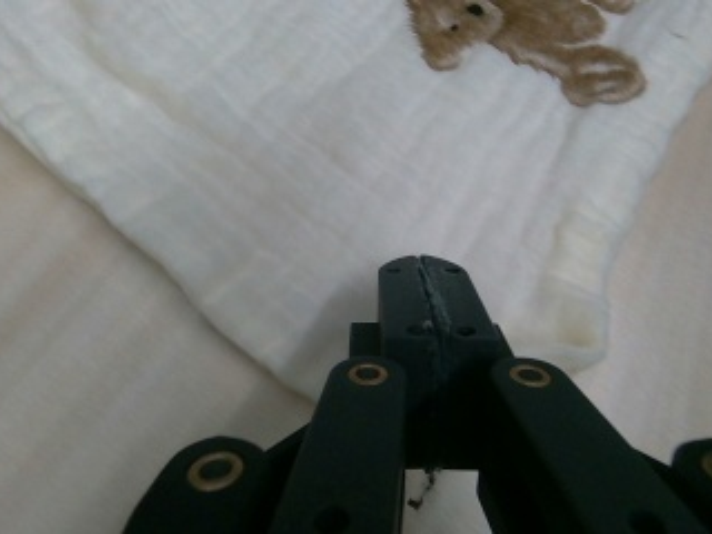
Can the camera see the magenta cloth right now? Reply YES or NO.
NO
distance the cloth located at column 294, row 167 and the spot at column 390, row 52
Answer in centimetres. Write 'not visible' for anything that's not in the picture.
Looks like 5 cm.
More than 6.8 cm between the camera and the spot at column 401, row 34? Reply YES or NO.
YES
